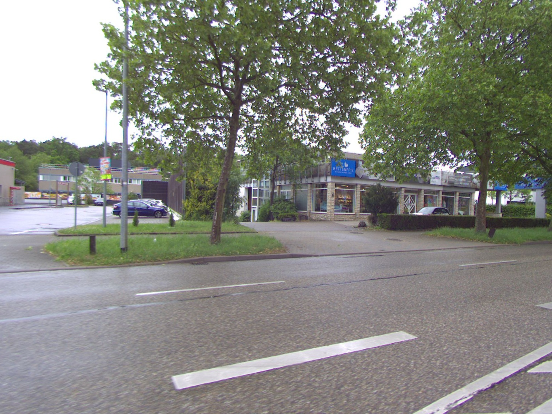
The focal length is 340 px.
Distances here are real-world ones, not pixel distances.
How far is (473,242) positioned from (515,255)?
4.48 metres

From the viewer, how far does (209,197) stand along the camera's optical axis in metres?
22.2

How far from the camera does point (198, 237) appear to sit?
39.6 ft

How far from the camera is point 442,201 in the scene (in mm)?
42789

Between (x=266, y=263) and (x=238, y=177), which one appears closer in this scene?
(x=266, y=263)

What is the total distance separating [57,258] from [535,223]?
30814mm

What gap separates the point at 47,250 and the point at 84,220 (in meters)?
7.49

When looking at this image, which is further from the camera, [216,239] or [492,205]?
[492,205]

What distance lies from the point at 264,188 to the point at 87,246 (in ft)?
103

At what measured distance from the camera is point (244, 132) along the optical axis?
1644 centimetres

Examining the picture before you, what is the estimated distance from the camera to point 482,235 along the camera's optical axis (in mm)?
18259

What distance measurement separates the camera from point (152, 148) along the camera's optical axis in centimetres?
1446

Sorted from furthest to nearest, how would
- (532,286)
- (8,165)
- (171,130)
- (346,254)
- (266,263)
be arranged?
(8,165)
(171,130)
(346,254)
(266,263)
(532,286)

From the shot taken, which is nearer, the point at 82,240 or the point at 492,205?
the point at 82,240

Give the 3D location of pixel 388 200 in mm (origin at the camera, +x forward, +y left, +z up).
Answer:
(23526, -7696, 398)

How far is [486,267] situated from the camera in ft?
30.3

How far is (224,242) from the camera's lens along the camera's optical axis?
1141 cm

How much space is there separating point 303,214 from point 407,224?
31.7 feet

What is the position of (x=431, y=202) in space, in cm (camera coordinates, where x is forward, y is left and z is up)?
(3818, -1731, 49)

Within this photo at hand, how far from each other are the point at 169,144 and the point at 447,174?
33.6 m

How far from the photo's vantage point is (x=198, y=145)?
17.0m

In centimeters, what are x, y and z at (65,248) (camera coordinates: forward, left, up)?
(952, 600, -114)

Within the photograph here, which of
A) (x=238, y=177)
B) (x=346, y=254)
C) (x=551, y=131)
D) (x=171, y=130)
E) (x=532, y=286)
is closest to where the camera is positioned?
(x=532, y=286)
